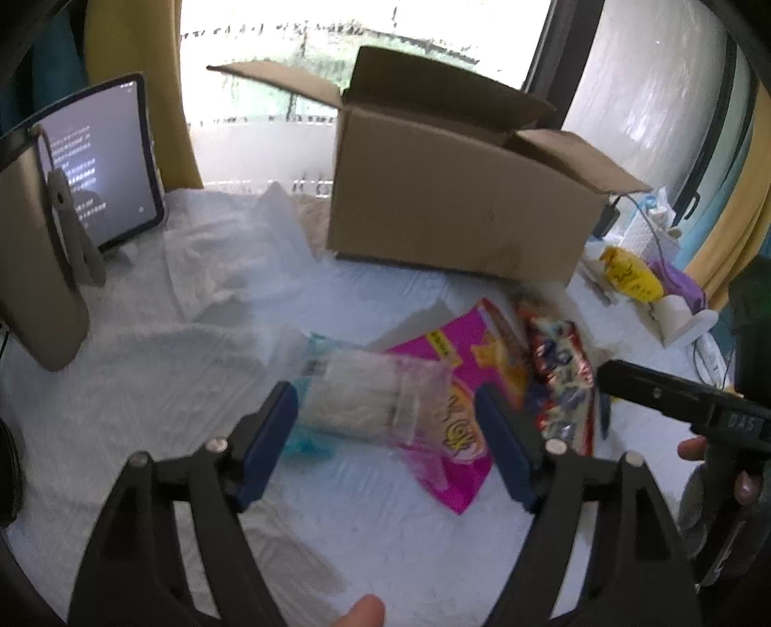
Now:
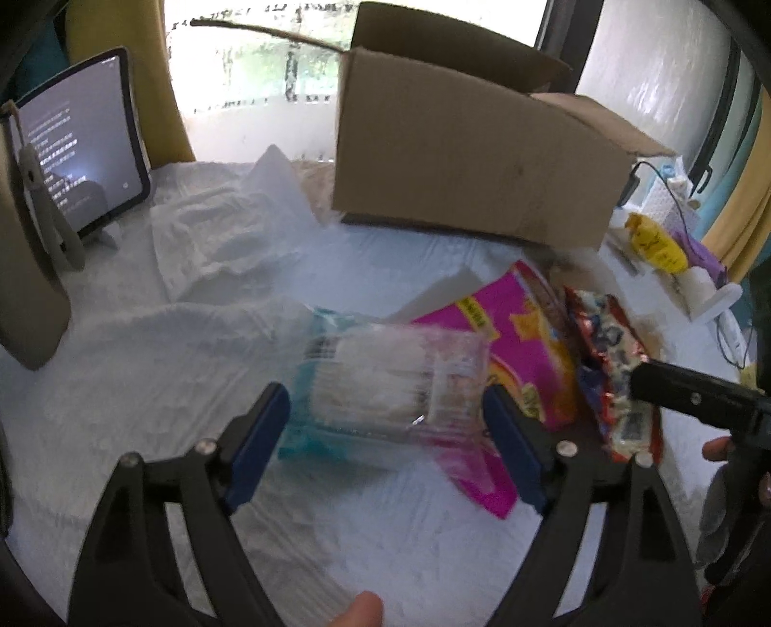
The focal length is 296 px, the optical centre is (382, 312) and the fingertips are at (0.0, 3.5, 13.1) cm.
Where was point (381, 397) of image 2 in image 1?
[361, 409]
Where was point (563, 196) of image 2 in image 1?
[532, 238]
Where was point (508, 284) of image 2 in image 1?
[472, 319]
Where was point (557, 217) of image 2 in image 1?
[528, 256]
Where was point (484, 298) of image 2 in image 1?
[450, 331]
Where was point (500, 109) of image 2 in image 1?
[477, 162]
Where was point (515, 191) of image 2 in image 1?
[487, 234]
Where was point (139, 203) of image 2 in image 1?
[153, 227]
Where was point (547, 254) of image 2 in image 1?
[517, 289]
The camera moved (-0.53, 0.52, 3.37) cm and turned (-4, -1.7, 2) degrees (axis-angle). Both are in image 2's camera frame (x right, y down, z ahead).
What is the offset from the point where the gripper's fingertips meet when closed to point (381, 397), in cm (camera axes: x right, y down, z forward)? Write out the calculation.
In image 1: (361, 409)
Lens distortion: too large to triangulate
Estimated depth ≈ 10.6 cm
Right of the camera = (x − centre x) × depth / focal length = (381 − 382) × 10.6 / 296 = 0.0 cm
Down from the camera = (y − centre y) × depth / focal length = (397 − 312) × 10.6 / 296 = 3.0 cm
Offset = (right, down, depth) − fingertips = (0.0, 3.0, 10.6) − (0.0, 3.5, 13.1) = (0.0, -0.5, -2.5) cm
Is that point where the fingertips would close? yes
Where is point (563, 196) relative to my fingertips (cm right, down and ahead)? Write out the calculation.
In image 1: (532, 238)
Lens distortion: too large to triangulate
Estimated depth ≈ 19.2 cm
Right of the camera ≈ 14.5 cm
Down from the camera ≈ -9.3 cm
Offset = (right, down, depth) − fingertips = (14.5, -9.3, 19.2) − (0.0, 3.5, 13.1) = (14.5, -12.8, 6.1) cm
Is that point where the fingertips would close? no
